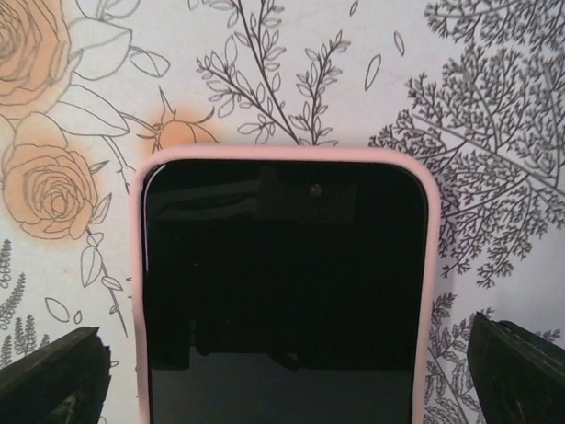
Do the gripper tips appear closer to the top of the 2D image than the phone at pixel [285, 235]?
no
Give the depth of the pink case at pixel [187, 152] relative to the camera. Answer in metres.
0.093
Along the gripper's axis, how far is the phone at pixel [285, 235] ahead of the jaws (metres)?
0.012
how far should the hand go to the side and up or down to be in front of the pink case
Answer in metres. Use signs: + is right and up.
[-0.026, +0.043]
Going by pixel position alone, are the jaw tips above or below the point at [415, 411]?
above
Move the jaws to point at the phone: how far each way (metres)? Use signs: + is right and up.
[-0.003, +0.024]
